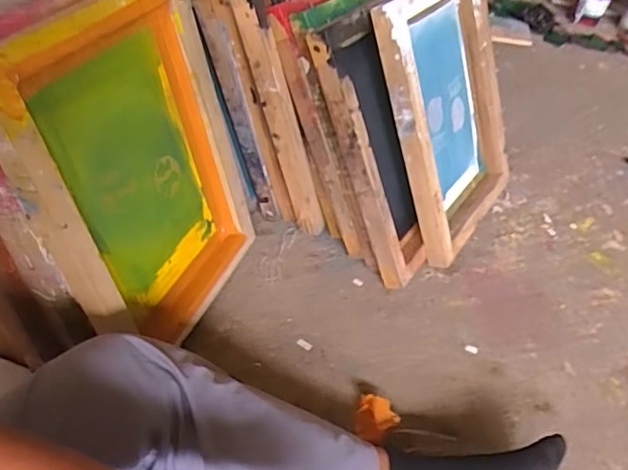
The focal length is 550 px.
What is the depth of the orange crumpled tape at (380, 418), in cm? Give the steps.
Endpoints: (376, 394), (376, 444)
Real size ~ 7.3 cm
Size in pixels = 444 - 394 = 50 px
Depth = focal length * real size / size in pixels = 550 * 7.3 / 50 = 80.3 cm
